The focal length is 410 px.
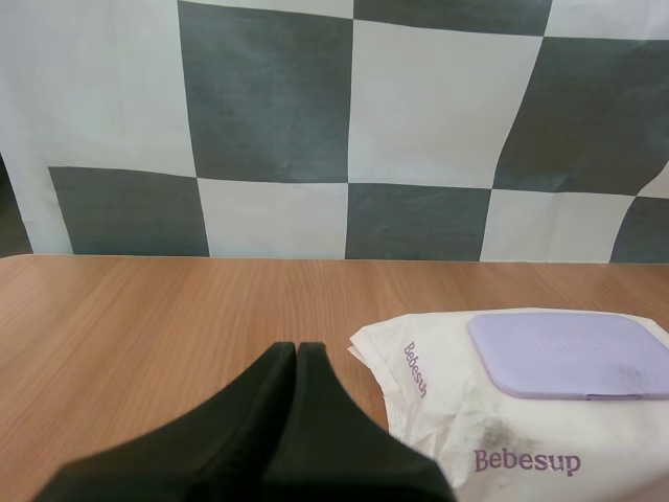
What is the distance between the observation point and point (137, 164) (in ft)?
1.346

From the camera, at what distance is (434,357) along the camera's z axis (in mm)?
236

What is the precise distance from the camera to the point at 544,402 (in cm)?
20.0

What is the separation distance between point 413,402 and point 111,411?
0.202 metres

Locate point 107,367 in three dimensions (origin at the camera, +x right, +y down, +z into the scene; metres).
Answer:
(-0.178, 0.089, 0.306)

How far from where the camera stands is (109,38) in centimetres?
35.2

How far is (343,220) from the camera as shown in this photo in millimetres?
446

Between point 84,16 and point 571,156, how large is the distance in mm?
468

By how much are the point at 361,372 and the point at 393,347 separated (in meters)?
0.055

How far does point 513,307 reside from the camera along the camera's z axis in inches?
15.53

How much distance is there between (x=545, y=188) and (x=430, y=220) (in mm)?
125

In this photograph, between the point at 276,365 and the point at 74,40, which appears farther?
the point at 74,40

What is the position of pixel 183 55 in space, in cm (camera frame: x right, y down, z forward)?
(-14.2, -17.4, 36.1)

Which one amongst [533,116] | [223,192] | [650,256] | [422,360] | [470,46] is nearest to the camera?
[422,360]

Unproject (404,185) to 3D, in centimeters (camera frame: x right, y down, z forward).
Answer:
(6.6, -6.9, 43.6)

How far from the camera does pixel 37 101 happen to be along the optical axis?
14.86 inches

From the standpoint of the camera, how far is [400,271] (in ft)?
1.458

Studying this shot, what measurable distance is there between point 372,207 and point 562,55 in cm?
21.9

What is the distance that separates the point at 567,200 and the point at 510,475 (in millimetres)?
341

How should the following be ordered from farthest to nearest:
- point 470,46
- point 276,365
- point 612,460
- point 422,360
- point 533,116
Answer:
point 533,116
point 470,46
point 422,360
point 612,460
point 276,365

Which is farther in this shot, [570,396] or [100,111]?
[100,111]

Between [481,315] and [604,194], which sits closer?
[481,315]

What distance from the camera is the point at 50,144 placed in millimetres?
397
